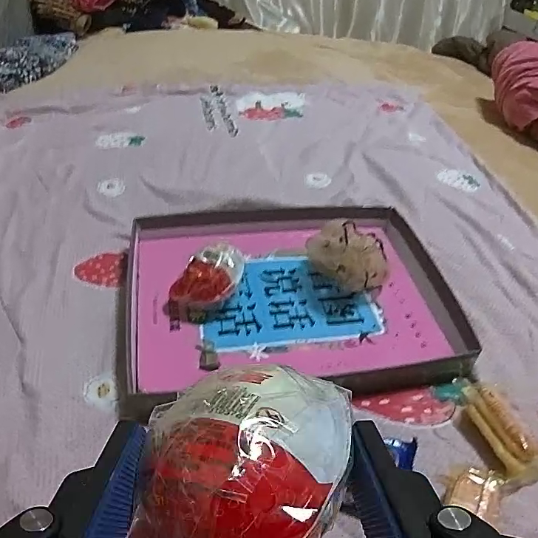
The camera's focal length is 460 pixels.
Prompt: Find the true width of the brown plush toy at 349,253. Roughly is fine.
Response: The brown plush toy at 349,253 is roughly 9 cm across.

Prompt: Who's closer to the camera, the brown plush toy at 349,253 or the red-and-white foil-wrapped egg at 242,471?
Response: Between the brown plush toy at 349,253 and the red-and-white foil-wrapped egg at 242,471, the lens is nearest to the red-and-white foil-wrapped egg.

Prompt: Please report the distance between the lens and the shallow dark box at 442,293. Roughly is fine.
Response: The image puts the shallow dark box at 442,293 at a depth of 44 cm.

